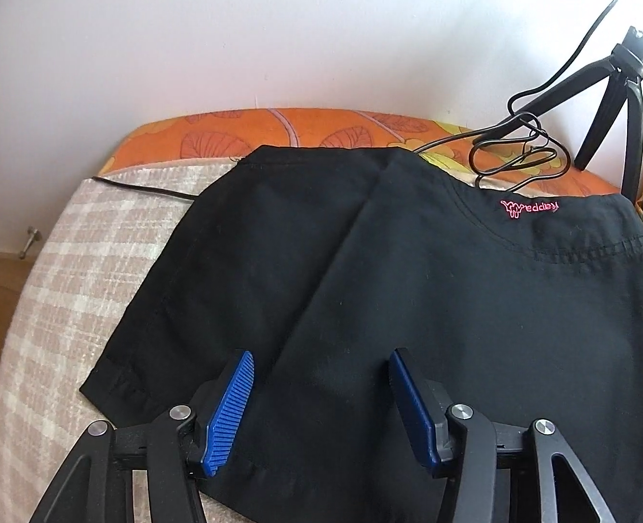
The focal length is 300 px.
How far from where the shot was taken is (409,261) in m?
0.129

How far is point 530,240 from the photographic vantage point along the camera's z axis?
140mm

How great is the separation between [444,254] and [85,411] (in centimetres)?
19.3

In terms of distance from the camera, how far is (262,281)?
0.421 feet

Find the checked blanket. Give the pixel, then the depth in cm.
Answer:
[86, 266], 15.0 cm

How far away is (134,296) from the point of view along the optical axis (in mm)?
133

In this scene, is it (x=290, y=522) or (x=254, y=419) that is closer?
(x=290, y=522)

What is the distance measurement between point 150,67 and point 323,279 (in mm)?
255

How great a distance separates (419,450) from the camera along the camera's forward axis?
6.7cm

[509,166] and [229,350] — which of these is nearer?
[229,350]

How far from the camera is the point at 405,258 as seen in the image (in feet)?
0.425

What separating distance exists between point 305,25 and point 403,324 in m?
0.221

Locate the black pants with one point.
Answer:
[375,295]

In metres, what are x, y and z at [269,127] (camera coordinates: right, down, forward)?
(-0.043, -0.113, 0.230)

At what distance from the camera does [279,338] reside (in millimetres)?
113

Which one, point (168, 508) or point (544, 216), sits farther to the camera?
point (544, 216)

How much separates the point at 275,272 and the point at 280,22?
19.5 centimetres

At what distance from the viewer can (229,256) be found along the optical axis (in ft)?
0.448

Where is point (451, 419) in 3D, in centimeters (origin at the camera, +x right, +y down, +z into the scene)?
(3.6, 4.3, 6.7)
